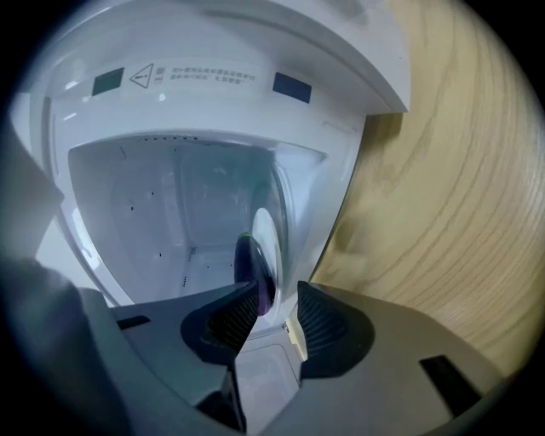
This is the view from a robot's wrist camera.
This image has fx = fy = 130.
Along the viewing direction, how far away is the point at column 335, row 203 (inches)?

4.2 inches or so.

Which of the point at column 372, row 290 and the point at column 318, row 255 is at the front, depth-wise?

The point at column 372, row 290 is the nearer one.

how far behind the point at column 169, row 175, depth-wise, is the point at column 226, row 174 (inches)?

Depth difference is 2.6 inches.

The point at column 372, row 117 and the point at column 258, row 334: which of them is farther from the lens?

The farther one is the point at column 258, row 334.

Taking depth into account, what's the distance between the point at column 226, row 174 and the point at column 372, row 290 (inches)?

Straight line: 13.1 inches.

